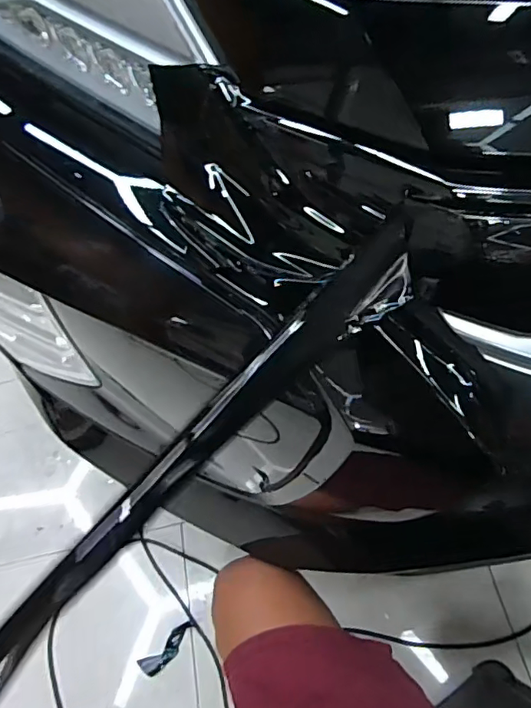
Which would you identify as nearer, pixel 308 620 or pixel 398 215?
pixel 398 215

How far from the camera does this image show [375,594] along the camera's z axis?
0.991m

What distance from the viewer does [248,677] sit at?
56.4 cm

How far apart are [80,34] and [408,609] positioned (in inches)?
39.55

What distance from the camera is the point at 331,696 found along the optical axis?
0.517 meters

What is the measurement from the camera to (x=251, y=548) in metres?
0.641

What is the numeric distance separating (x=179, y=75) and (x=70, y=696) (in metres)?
1.120

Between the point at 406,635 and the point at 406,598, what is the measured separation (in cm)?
6.3

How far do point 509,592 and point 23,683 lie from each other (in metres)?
0.911

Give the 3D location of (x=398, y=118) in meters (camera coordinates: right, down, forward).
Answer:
(0.069, -0.119, 0.269)

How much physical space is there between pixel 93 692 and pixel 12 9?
3.626ft

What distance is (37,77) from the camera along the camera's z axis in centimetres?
35.5

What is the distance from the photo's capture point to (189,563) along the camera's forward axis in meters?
1.100

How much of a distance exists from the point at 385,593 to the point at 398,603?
0.030 m

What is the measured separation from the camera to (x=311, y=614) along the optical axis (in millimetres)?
606

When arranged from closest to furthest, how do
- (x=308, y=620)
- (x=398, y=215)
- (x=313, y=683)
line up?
1. (x=398, y=215)
2. (x=313, y=683)
3. (x=308, y=620)

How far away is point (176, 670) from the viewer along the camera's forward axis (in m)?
1.029

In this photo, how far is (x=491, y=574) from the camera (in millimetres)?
990

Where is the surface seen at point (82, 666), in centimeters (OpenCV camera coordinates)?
(-33.8, 59.3, 104.1)

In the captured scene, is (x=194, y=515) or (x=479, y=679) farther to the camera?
(x=479, y=679)

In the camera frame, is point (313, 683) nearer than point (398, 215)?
No

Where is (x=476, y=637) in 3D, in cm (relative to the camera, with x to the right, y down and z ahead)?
(38.9, 51.9, 93.8)

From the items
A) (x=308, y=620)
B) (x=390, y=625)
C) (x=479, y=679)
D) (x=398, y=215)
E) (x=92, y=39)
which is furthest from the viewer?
(x=390, y=625)
